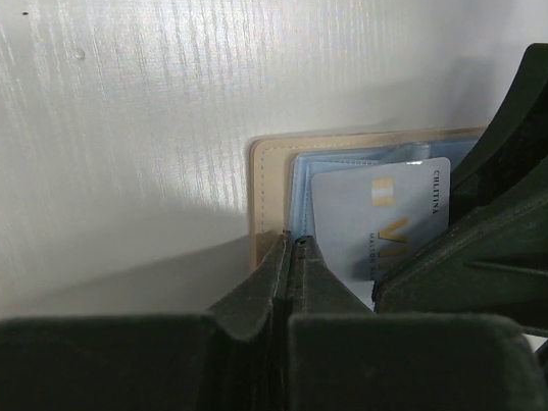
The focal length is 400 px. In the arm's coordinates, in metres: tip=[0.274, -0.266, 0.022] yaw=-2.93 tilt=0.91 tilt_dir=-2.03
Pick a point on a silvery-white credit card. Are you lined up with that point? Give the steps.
Silvery-white credit card: at (377, 212)
Spot straight below the gripper: (289, 240)
Error right in the picture ≈ 0.024 m
Error up in the picture ≈ 0.012 m
Picture right, in the arm's axes = (cos(yaw), sin(yaw)) = (cos(-2.93), sin(-2.93)) = (-0.978, -0.210)
Picture up, in the arm's axes = (-sin(yaw), cos(yaw)) = (0.210, -0.978)
Move = error right × picture right + error up × picture up = 0.024 × (-0.978, -0.210) + 0.012 × (0.210, -0.978) = (-0.021, -0.017) m
New position = tip + move = (0.274, -0.266) + (-0.021, -0.017) = (0.253, -0.283) m
Distance to move = √((-0.021)² + (-0.017)²) = 0.027 m
Lined up (within 0.02 m)? 0.027 ≥ 0.02, so no
